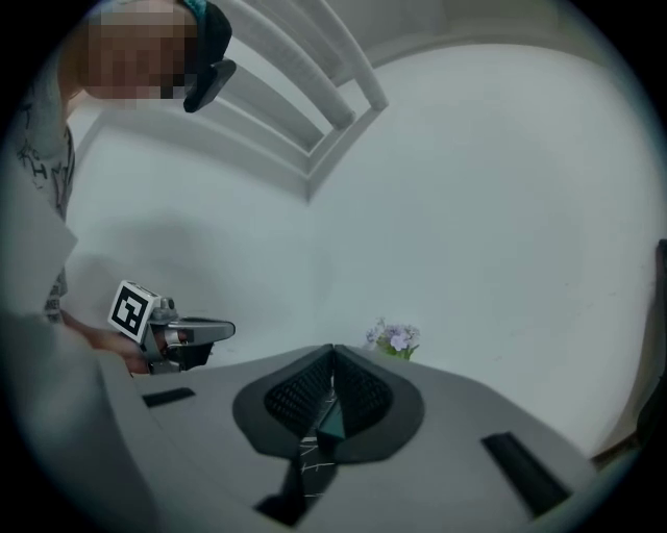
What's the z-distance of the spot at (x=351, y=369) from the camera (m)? 0.084 m
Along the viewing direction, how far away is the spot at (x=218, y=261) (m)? 0.434 m
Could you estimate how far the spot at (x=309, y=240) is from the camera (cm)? 78.5 cm
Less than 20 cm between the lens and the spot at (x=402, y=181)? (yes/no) no
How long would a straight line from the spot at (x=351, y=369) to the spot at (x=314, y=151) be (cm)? 106.4 cm
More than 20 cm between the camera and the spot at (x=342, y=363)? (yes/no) no
